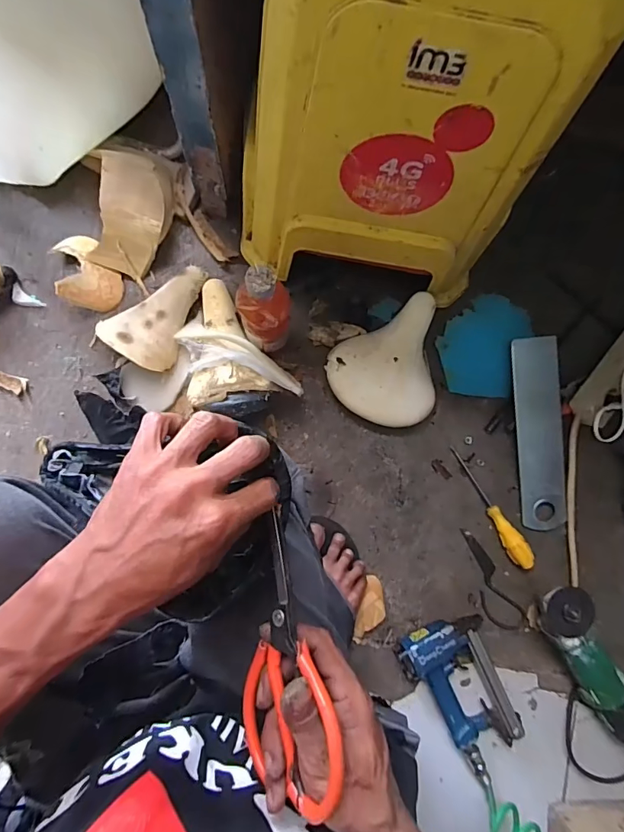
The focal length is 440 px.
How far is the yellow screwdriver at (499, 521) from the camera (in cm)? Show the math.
Edge pixels: (450, 448), (531, 569)
Physical size across the view ≈ 23.3 cm
Size in the image = √((531 − 450)² + (569 − 448)²) = 146 px
Depth = focal length × physical size / size in the image = 440 × 23.3 / 146 = 70.2 cm
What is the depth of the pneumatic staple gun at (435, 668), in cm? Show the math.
Edge pixels: (420, 627), (485, 786)
Physical size across the view ≈ 26.2 cm
Size in the image = √((485 − 420)² + (786 − 627)²) = 172 px
Depth = focal length × physical size / size in the image = 440 × 26.2 / 172 = 67.0 cm
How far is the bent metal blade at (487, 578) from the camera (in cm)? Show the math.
Edge pixels: (463, 529), (527, 624)
Physical size across the view ≈ 18.4 cm
Size in the image = √((527 − 463)² + (624 − 529)²) = 115 px
Depth = focal length × physical size / size in the image = 440 × 18.4 / 115 = 70.4 cm
